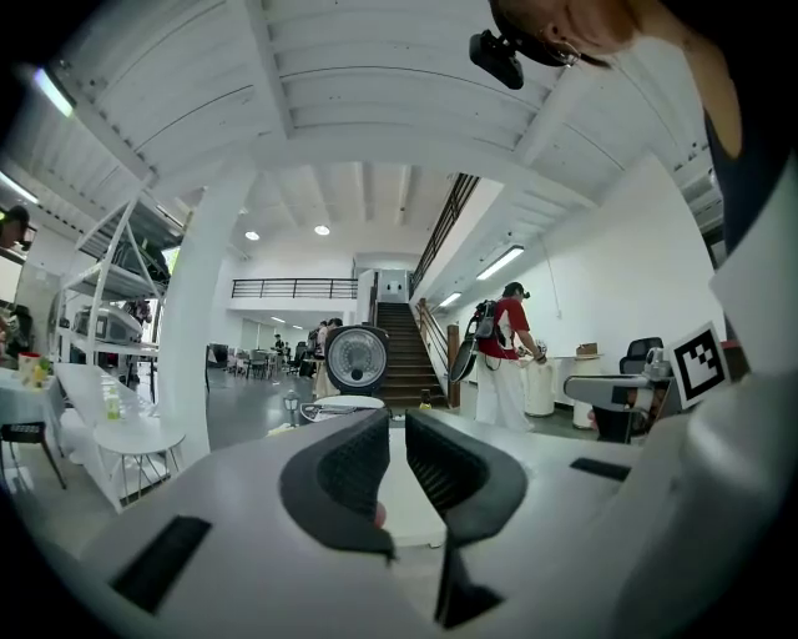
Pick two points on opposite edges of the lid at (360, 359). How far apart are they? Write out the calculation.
Real span ≈ 25.5 cm
Endpoints: (324, 359), (387, 359)
Apparent span = 387 - 324 = 63 px
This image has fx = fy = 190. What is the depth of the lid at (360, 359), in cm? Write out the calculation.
Depth = focal length × real span / apparent span = 190 × 25.5 / 63 = 76.9 cm
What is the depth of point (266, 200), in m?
4.276
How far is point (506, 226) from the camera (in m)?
2.353
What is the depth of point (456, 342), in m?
2.907
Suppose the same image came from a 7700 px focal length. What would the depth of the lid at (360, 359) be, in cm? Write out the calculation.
Depth = focal length × real span / apparent span = 7700 × 25.5 / 63 = 3116.7 cm
